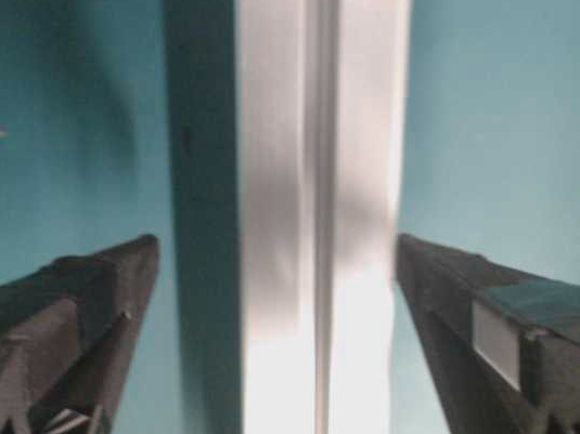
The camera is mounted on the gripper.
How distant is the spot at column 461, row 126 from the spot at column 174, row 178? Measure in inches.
3.2 in
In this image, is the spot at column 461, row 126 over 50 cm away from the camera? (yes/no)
no
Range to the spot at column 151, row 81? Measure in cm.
18.2 cm
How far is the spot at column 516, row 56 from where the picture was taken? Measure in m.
0.186 m
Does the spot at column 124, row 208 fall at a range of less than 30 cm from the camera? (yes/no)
yes
